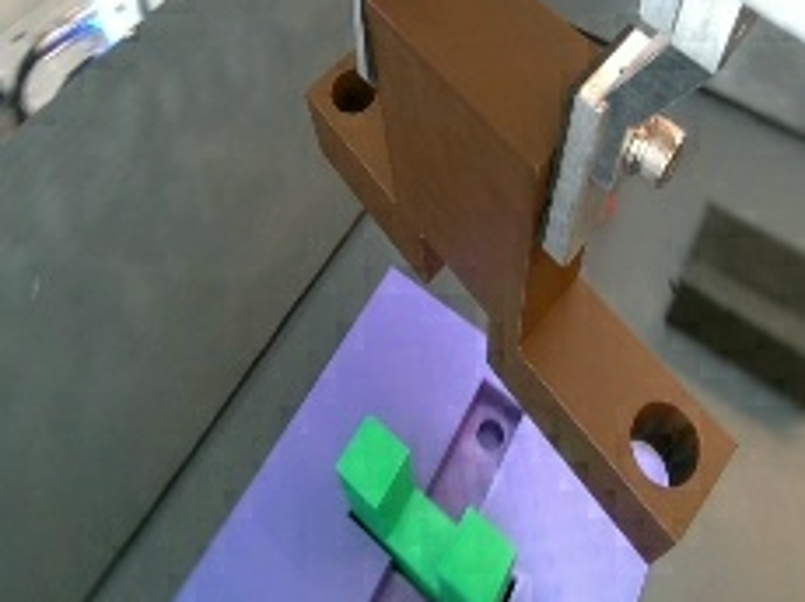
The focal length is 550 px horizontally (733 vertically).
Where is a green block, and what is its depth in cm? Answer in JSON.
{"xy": [474, 572], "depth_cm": 27.9}
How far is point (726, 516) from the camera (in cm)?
39.0
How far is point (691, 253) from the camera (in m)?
0.487
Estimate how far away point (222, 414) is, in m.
0.439
